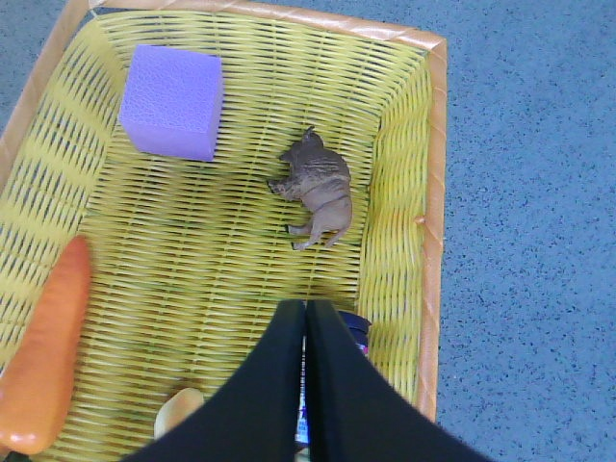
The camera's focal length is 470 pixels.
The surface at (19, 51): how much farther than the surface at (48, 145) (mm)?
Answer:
My estimate is 82 mm.
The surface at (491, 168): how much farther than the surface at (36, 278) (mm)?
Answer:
My estimate is 78 mm.
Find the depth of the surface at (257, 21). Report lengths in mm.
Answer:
It's 362 mm away.
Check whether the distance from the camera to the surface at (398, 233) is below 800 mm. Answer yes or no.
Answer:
yes
